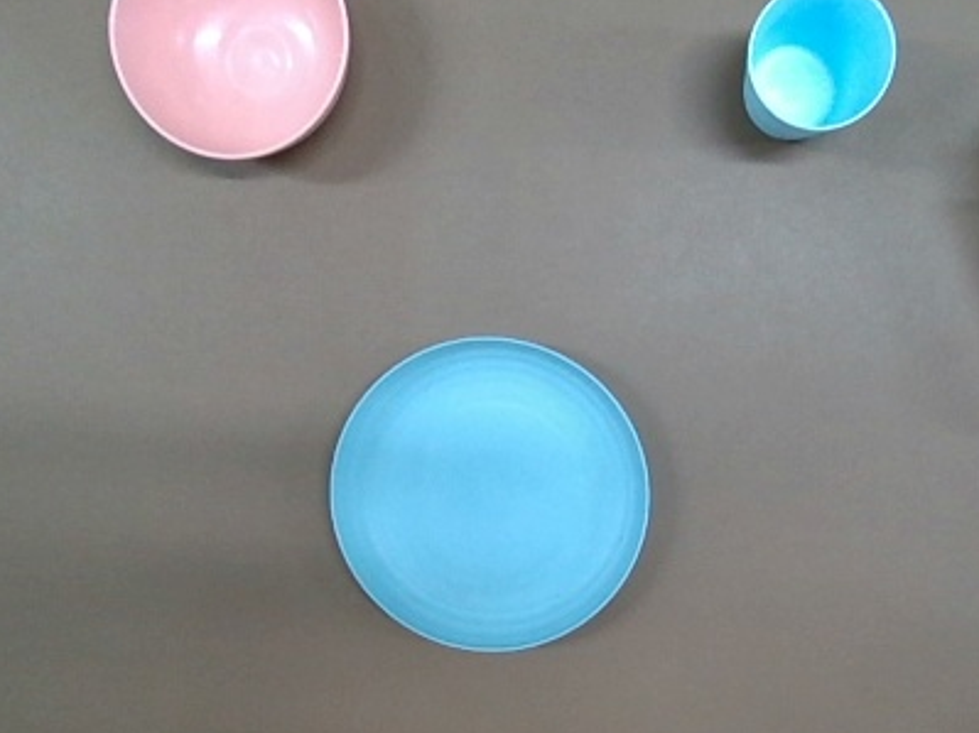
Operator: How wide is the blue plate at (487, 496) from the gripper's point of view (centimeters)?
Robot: ~20 cm
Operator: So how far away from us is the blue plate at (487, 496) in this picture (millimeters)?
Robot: ~614 mm
